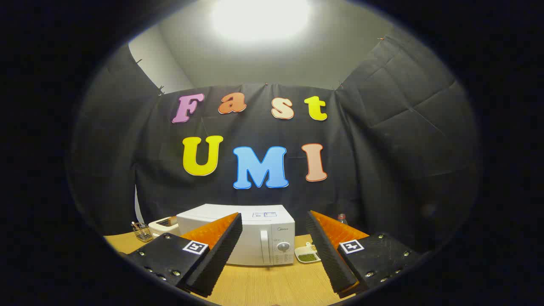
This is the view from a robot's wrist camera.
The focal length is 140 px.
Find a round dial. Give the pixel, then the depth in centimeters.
283,246, 34.5 cm
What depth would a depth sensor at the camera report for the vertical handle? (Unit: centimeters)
Approximately 34.2 cm.
